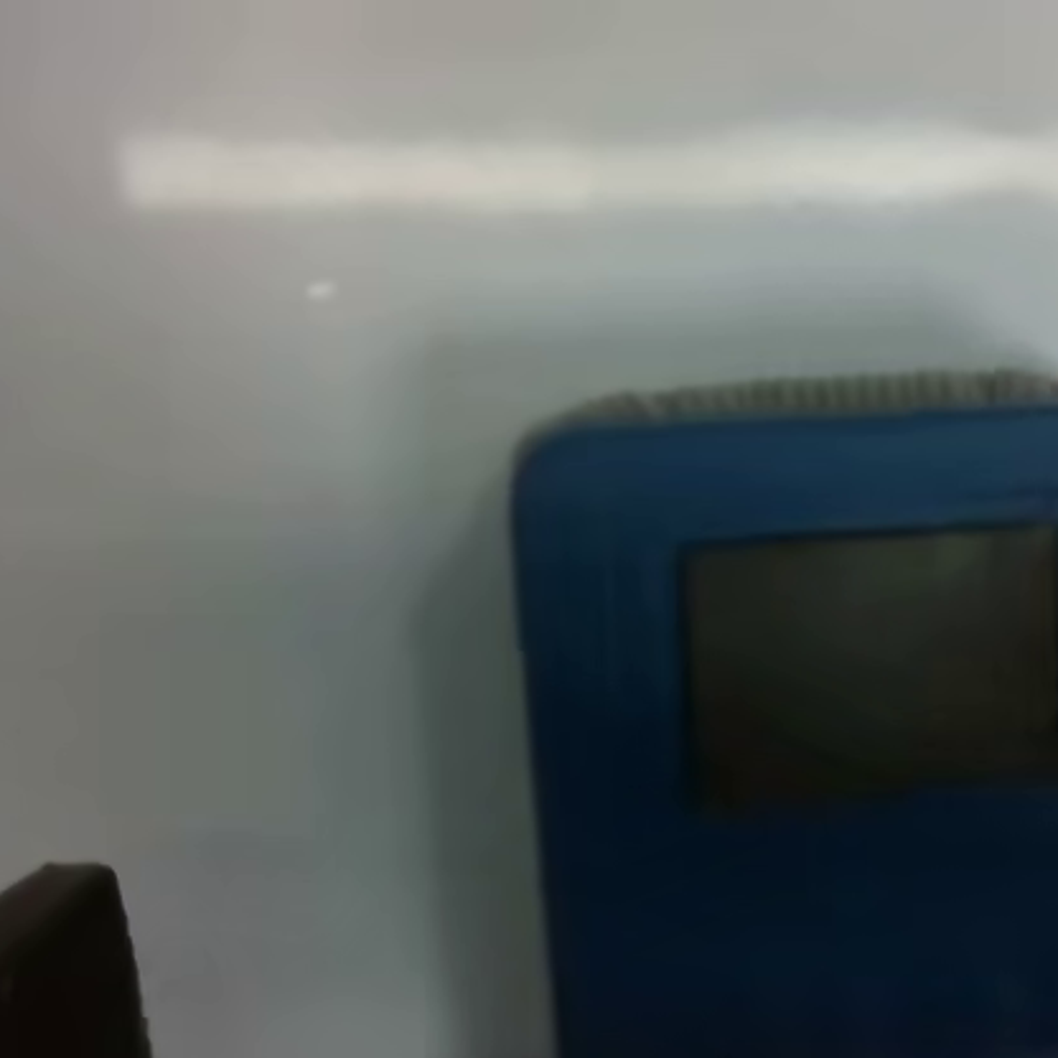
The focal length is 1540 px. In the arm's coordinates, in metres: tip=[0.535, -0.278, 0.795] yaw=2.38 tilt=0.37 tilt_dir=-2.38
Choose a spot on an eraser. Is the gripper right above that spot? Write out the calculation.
Eraser: at (865, 815)
Where the gripper would land: (785, 990)
Error right in the picture ≈ 0.007 m
Error up in the picture ≈ 0.013 m
Picture right, in the arm's axes = (cos(yaw), sin(yaw)) = (cos(2.38), sin(2.38)) = (-0.724, 0.690)
Picture up, in the arm's axes = (-sin(yaw), cos(yaw)) = (-0.690, -0.724)
Move = error right × picture right + error up × picture up = 0.007 × (-0.724, 0.690) + 0.013 × (-0.690, -0.724) = (-0.014, -0.005) m
New position = tip + move = (0.535, -0.278) + (-0.014, -0.005) = (0.521, -0.283) m
Distance to move = √((-0.014)² + (-0.005)²) = 0.015 m
Lined up (within 0.02 m)? 0.015 < 0.02, so yes
